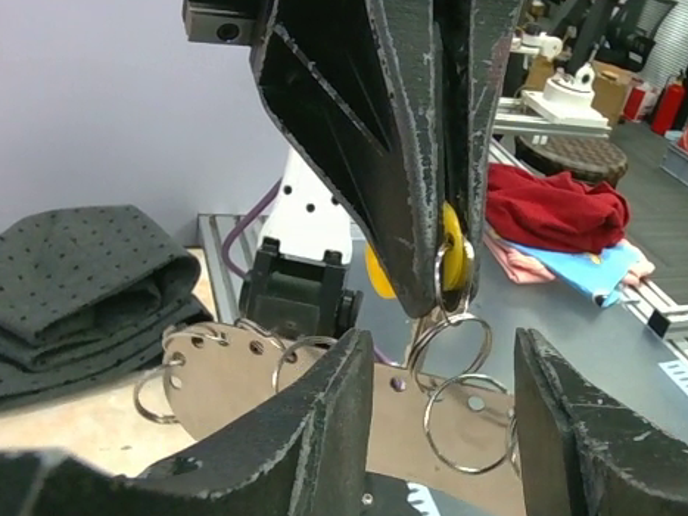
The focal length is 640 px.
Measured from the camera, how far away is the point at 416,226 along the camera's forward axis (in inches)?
5.64

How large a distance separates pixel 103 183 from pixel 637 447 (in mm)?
745

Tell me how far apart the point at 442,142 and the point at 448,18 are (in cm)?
2.8

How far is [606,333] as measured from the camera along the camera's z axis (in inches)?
28.42

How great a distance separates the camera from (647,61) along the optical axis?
13.406 feet

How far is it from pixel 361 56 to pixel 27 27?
0.599 meters

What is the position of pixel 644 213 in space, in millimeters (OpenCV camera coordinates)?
(1577, -238, 3149)

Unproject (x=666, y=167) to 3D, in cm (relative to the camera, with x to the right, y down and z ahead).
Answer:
(205.3, -58.1, 379.7)

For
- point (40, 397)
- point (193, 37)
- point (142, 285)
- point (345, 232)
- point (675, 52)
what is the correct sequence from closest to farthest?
point (193, 37) < point (345, 232) < point (40, 397) < point (142, 285) < point (675, 52)

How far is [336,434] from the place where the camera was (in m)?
0.098

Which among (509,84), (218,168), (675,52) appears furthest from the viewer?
(675,52)

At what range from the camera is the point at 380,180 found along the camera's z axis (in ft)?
0.509

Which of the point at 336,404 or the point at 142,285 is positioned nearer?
the point at 336,404

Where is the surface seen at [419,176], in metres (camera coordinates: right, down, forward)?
(0.017, -0.018, 0.140)

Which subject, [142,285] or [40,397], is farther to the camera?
[142,285]

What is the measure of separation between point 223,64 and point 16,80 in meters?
0.194

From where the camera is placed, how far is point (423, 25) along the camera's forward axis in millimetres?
133

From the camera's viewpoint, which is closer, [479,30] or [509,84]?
[479,30]

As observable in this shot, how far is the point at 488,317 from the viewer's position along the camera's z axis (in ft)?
2.336

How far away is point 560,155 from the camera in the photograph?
4.721 ft

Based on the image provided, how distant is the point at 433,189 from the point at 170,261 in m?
0.490

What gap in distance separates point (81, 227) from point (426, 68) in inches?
22.40

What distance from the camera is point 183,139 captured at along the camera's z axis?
2.458 feet
